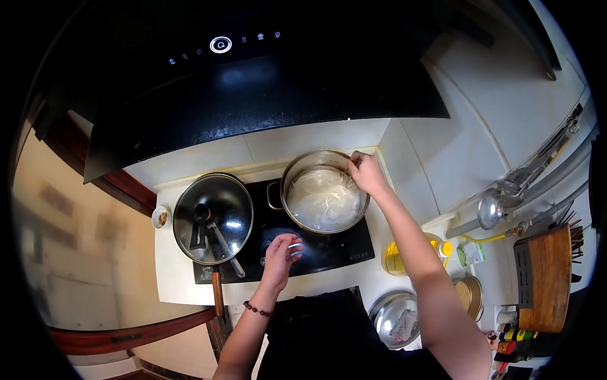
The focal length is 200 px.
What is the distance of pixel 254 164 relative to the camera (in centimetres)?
85.4

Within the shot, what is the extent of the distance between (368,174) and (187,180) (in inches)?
32.21

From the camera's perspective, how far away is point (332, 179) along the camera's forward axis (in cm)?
71.3

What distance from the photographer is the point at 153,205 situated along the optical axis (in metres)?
0.760

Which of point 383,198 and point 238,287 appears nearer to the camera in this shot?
point 383,198

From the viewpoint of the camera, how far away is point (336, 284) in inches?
27.23

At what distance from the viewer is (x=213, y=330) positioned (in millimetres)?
1137

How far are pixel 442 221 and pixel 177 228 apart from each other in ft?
3.731

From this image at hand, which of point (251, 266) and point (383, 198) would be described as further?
point (251, 266)

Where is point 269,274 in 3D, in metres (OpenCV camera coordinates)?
(-0.086, 0.196, 0.391)

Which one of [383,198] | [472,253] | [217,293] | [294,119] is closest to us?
[294,119]

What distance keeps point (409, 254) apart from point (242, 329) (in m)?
0.400

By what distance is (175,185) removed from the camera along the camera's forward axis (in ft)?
2.699

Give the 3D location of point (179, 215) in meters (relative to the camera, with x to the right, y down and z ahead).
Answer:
(-0.488, 0.115, 0.616)

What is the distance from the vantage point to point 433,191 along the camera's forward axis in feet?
1.788

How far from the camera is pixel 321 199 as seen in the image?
681 millimetres

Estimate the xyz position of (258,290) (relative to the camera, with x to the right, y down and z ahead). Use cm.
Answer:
(-11.0, 23.1, 37.3)

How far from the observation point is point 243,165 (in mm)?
840

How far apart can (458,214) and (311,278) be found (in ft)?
2.515

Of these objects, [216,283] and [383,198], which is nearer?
[383,198]

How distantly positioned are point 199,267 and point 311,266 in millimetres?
489

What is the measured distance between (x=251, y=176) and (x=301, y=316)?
2.127 ft

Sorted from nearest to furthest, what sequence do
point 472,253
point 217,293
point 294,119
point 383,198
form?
point 294,119 → point 383,198 → point 217,293 → point 472,253
